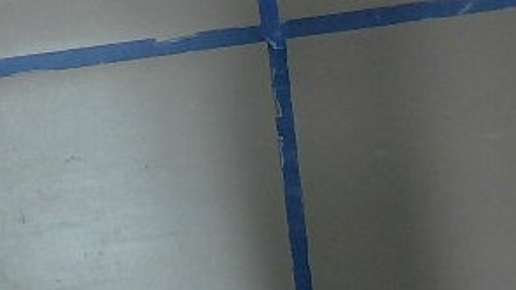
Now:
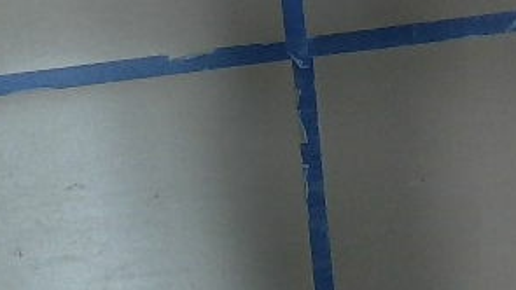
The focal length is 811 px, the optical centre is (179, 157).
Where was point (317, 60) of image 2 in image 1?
[289, 41]
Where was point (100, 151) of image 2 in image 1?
[95, 126]
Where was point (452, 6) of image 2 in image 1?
out of view
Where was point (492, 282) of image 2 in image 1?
[452, 242]
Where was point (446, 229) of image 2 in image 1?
[410, 194]
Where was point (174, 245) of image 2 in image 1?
[163, 211]
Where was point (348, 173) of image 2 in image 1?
[320, 144]
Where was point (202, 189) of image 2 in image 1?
[187, 160]
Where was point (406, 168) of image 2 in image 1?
[372, 139]
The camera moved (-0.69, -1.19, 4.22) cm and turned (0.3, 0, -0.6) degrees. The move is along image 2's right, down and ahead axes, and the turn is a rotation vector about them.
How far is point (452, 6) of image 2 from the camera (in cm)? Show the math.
Same point in image 1: out of view, so can't triangulate
Depth by eye ≈ 38.8 cm
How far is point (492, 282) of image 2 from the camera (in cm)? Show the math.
Same point in image 1: (452, 242)
Lens distortion: small
Without the rotation = (452, 242) rotated by (-0.3, 0, 0.6) degrees = (451, 249)
Parallax in x = 451 − 492 = -41 px
Pixels from centre = 451 − 179 = 272 px
Depth = (focal length × move right − pixels from centre × move ahead) ÷ parallax = (811 × (-0.69) − 272 × 4.22) ÷ (-41) = (-559.59 − 1147.84) ÷ (-41) = -1707.43 ÷ (-41) = 41.6 cm
